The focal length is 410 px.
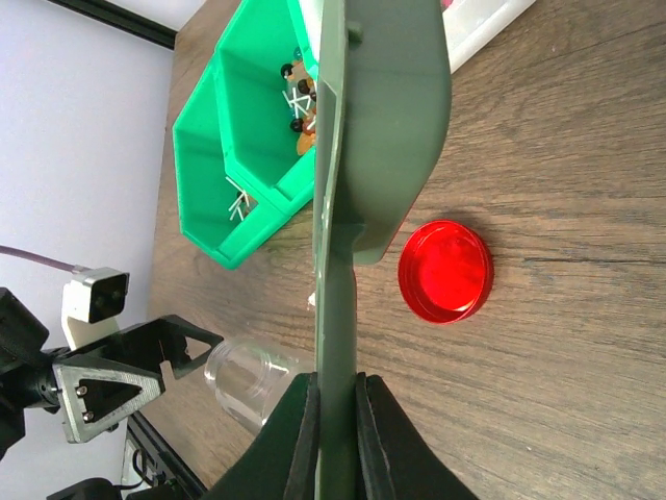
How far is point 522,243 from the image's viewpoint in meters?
0.228

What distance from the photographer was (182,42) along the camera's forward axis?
0.738 meters

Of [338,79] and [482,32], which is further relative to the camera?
[482,32]

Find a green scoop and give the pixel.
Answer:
(375, 125)

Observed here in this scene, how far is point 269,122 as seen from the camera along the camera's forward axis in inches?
15.05

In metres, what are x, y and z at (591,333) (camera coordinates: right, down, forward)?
(0.128, 0.041, 0.198)

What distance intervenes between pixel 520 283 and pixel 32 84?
2.691 ft

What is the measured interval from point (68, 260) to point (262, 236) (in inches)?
20.46

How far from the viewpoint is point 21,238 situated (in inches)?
26.49

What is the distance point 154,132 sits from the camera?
0.809 metres

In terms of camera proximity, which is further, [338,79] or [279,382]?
[279,382]

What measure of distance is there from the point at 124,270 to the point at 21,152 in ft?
0.846

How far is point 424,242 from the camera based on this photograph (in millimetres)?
272

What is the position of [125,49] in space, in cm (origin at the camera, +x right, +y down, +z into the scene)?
(-39.6, -38.6, 77.5)

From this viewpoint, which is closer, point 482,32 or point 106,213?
point 482,32

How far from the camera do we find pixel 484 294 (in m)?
0.235

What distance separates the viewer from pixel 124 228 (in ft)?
2.539

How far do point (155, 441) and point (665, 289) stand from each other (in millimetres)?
695
